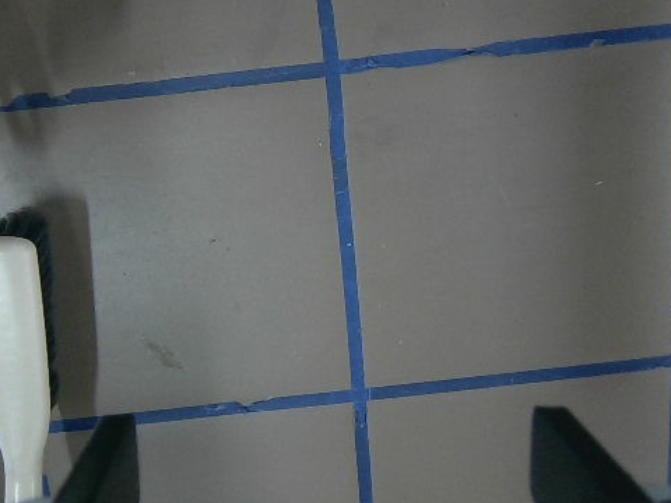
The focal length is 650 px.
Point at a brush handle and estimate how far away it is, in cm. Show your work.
Position in the image: (6, 261)
Edges: (3, 238), (31, 498)
Size in pixels = √((31 − 3)² + (498 − 238)²) = 262 px
Physical size ≈ 17.3 cm
Distance = focal length × physical size ÷ size in pixels = 650 × 17.3 ÷ 262 = 42.9 cm
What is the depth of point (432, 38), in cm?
43.1
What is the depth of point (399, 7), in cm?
42.6
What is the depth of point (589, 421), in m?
0.489
